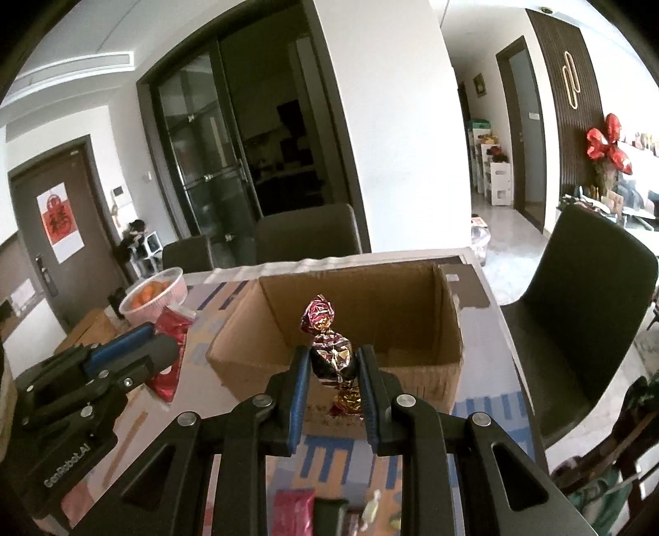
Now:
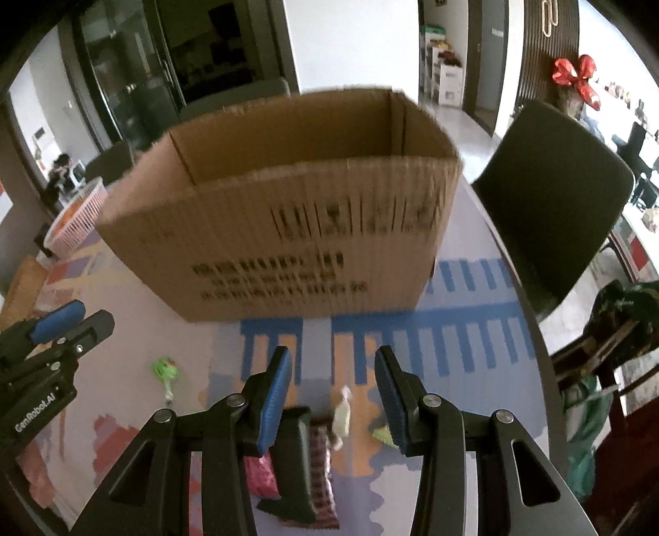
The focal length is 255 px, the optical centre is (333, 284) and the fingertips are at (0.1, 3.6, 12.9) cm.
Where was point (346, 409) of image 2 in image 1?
[374, 504]
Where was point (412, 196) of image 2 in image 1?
[428, 385]
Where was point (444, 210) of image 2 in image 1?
[450, 388]
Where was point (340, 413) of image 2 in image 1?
[370, 507]
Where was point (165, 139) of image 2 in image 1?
[259, 285]
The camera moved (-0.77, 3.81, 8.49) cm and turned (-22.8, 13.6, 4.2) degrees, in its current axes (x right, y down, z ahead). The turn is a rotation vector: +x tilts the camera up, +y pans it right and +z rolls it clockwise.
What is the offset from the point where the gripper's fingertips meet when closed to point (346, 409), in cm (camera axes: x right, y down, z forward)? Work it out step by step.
Match in image 1: (374, 504)
Lens distortion: too large to triangulate
Depth by eye: about 16.7 cm
Right of the camera: about 0.9 cm
Down from the camera: about 9.0 cm
From the fingertips = (right, down, depth) - fingertips = (0.9, 9.0, 16.7) - (0.1, 3.6, 12.9) = (0.8, 5.4, 3.8) cm
If I closed now, would that point be between the fingertips? no
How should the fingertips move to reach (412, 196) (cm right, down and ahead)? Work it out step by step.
Match in image 1: (428, 385)
Lens distortion: too large to triangulate
Depth by eye: about 11.0 cm
Right of the camera: about 3.7 cm
Down from the camera: about -4.1 cm
From the fingertips = (right, down, depth) - fingertips = (3.7, -4.1, 11.0) - (0.1, 3.6, 12.9) = (3.6, -7.7, -1.9) cm
If I closed now, would that point be between the fingertips? no
